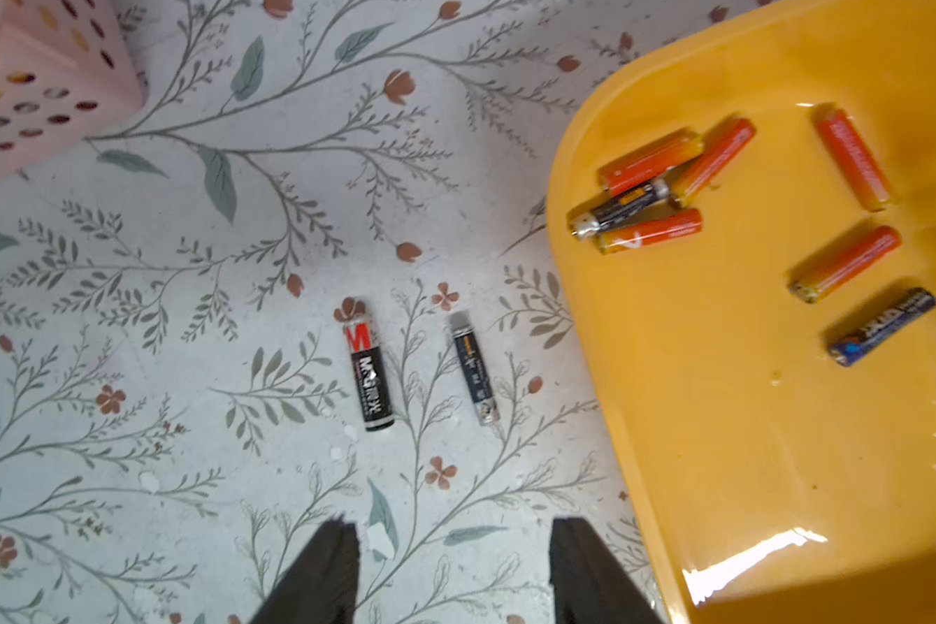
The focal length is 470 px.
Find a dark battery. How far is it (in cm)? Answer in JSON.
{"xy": [365, 353], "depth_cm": 21.2}
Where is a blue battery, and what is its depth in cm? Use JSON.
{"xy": [915, 304], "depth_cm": 18.9}
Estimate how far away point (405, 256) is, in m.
0.23
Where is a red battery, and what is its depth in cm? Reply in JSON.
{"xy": [813, 286], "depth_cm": 19.5}
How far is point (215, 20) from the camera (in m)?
0.24
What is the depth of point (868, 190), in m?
0.20
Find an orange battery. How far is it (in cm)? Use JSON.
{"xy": [677, 147], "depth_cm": 20.4}
